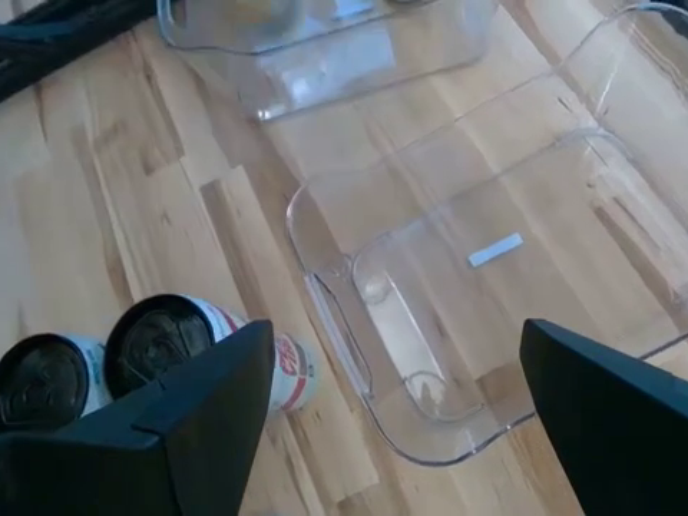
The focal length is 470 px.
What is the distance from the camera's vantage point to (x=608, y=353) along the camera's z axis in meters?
0.083

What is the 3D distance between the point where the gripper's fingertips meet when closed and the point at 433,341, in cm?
23.2

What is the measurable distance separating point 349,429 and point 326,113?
261 millimetres

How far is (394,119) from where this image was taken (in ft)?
1.285

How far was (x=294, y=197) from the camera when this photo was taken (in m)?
0.392

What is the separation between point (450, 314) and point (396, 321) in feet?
0.131

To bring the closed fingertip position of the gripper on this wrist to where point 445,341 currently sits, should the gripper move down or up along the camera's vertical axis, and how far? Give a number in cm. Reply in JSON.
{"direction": "down", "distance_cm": 4.1}

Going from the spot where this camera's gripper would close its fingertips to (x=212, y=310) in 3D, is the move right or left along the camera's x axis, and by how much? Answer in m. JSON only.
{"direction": "left", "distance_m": 0.075}

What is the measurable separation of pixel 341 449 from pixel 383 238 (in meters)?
0.157

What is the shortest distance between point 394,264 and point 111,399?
21.0 centimetres

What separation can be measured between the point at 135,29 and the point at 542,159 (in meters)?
0.434

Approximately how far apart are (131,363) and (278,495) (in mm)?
174

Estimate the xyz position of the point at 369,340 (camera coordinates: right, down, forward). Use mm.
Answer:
(19, 61, 342)

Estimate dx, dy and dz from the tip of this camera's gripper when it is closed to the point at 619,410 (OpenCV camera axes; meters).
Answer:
(0.029, 0.005, -0.038)

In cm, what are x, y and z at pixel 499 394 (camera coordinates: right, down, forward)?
(10.5, 9.3, 31.1)

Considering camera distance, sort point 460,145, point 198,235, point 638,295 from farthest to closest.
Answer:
point 198,235, point 460,145, point 638,295

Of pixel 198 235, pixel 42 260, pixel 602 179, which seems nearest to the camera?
pixel 602 179

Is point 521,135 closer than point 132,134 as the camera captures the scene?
Yes

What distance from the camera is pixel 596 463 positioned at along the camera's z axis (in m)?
0.077

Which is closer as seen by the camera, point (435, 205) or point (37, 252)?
point (435, 205)

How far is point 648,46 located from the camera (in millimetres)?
358

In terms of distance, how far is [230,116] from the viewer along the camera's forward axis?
0.432 meters

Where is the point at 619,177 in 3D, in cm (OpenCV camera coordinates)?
(20.4, -6.0, 33.4)

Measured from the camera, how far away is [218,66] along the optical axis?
454 millimetres

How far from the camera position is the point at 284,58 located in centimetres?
43.8

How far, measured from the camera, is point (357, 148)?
0.392 metres

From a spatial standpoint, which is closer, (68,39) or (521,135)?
(521,135)
